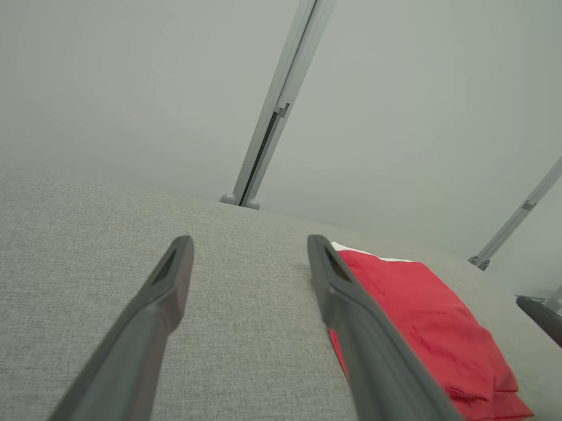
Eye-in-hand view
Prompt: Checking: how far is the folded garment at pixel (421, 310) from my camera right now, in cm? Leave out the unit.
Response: 27.4

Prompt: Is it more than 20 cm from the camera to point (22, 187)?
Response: Yes.

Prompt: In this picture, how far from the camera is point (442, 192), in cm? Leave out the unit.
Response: 97.6

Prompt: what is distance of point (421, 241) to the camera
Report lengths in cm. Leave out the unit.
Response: 107.1

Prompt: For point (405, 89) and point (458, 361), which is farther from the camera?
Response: point (405, 89)

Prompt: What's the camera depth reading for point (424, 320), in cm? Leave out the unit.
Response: 26.4

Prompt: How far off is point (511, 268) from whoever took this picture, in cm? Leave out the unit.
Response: 128.6

